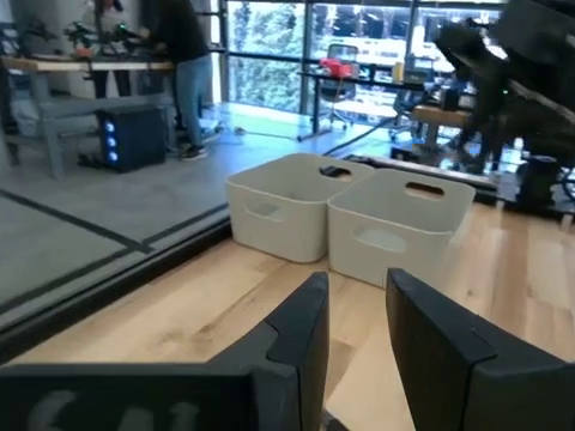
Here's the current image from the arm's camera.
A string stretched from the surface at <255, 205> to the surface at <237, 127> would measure 4.43 m.
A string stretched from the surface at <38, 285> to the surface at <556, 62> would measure 2.17 m.
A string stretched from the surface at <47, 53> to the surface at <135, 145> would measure 0.97 m.
